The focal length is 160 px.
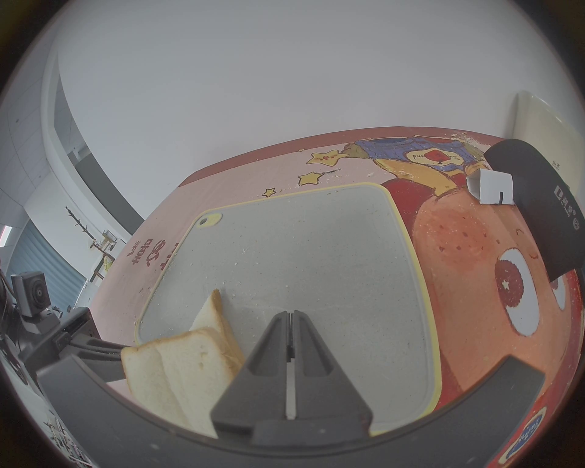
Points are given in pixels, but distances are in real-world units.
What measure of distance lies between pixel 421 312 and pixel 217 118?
55.2 centimetres

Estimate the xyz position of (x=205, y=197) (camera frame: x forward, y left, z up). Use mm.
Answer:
(284, 170, 72)

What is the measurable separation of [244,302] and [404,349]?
10.8 cm

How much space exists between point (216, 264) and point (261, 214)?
74mm

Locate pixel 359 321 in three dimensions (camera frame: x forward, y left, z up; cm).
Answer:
(8.0, -3.9, -5.1)

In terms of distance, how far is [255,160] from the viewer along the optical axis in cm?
34.5

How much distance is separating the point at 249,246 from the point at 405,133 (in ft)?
1.19

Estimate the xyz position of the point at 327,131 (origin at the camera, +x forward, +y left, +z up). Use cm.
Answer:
(33.8, -8.6, 24.9)

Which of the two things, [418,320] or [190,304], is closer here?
[418,320]

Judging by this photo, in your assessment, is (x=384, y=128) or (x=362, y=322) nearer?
(x=362, y=322)

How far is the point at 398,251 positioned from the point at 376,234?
0.074 ft

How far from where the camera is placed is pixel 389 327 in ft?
0.24

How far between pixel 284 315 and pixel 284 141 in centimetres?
41.7

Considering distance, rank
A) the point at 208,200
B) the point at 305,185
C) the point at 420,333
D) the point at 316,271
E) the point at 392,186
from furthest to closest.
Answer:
the point at 208,200
the point at 305,185
the point at 392,186
the point at 316,271
the point at 420,333

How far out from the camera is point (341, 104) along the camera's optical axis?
0.28m

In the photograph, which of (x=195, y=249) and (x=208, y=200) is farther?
(x=208, y=200)

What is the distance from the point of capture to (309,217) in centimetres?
15.2

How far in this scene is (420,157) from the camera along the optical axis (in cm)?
17.7

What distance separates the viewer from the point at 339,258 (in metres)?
0.11

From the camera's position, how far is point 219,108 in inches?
13.20

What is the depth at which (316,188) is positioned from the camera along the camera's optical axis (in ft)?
0.62

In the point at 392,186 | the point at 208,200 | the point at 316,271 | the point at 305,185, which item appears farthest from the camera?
the point at 208,200

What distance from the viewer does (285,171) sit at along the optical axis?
0.25 metres
